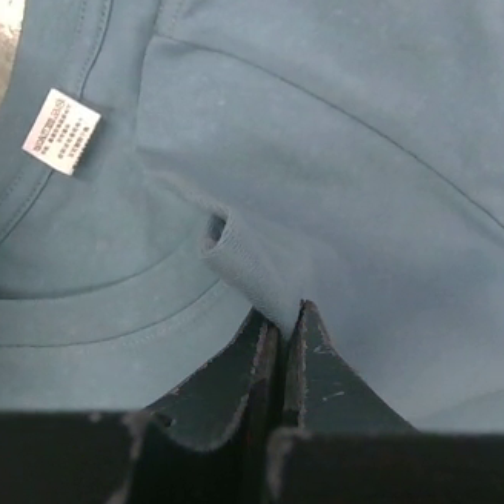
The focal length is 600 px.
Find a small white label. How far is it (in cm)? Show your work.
Pixel: (63, 128)
Edges: (44, 163), (76, 102)
Size in pixels = √((76 - 44)² + (163 - 102)²) = 69 px
True size ≈ 2.5 cm
Distance from the camera = focal length × true size / size in pixels = 600 × 2.5 / 69 = 21.7 cm
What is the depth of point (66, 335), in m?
0.24
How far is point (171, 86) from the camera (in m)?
0.23
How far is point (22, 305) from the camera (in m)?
0.23
